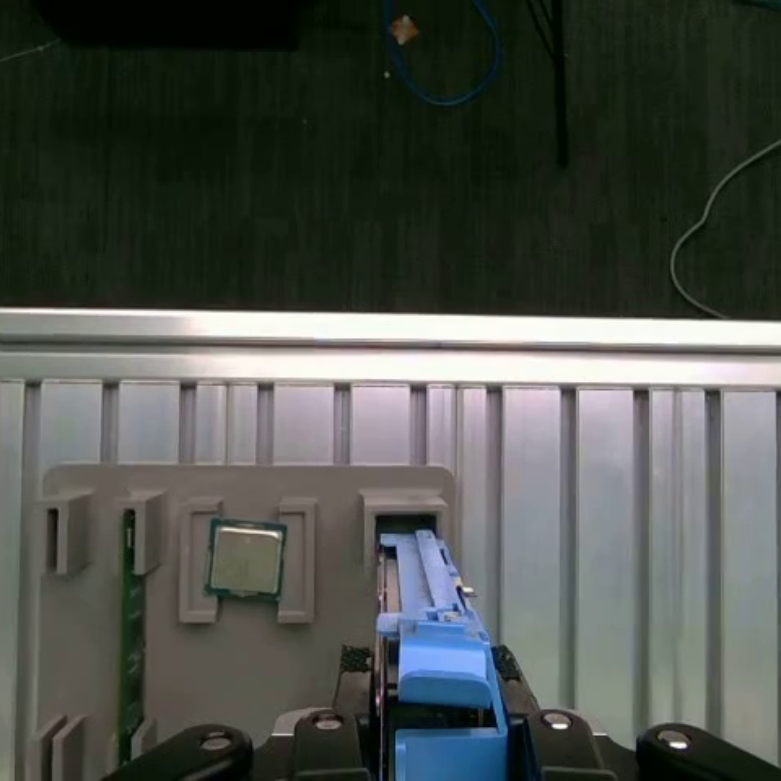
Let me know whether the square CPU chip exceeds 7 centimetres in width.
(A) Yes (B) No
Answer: (B)
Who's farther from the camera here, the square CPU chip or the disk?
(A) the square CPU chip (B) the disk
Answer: (A)
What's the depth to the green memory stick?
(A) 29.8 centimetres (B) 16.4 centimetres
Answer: (A)
